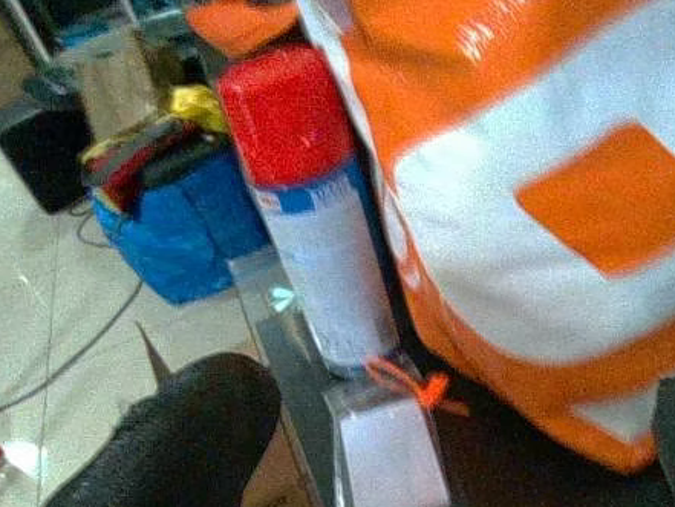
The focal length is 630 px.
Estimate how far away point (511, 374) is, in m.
0.293
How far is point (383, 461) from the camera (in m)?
0.357
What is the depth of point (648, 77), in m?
0.200
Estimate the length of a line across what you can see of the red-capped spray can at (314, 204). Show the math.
Real size ≈ 19.0 cm
Endpoints: (267, 54), (364, 362)
Size in pixels = √((364 − 267)² + (362 − 54)²) = 323 px
